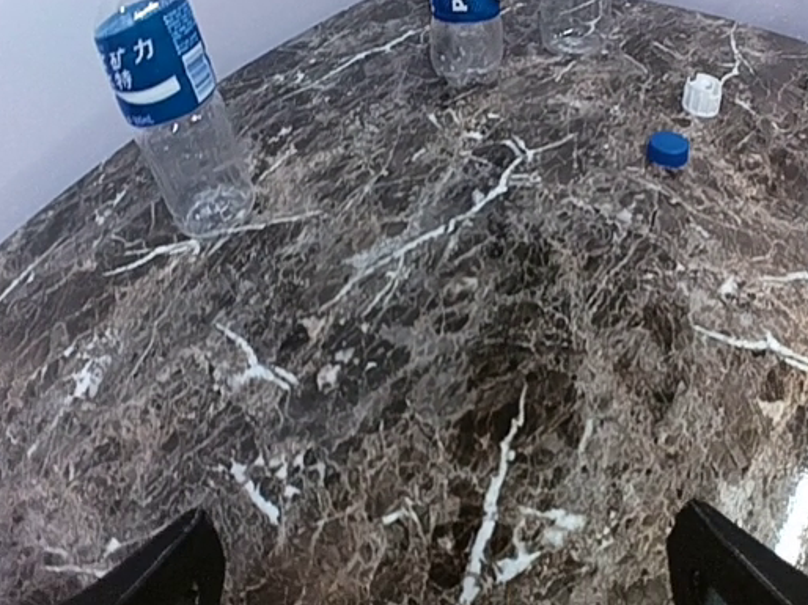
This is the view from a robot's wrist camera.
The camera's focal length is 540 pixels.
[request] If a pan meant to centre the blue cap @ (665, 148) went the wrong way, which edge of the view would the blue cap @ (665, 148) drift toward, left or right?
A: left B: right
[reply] B: right
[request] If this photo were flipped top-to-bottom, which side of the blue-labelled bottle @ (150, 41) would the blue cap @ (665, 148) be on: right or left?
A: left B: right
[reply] B: right
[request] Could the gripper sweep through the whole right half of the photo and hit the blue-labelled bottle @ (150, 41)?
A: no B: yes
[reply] A: no
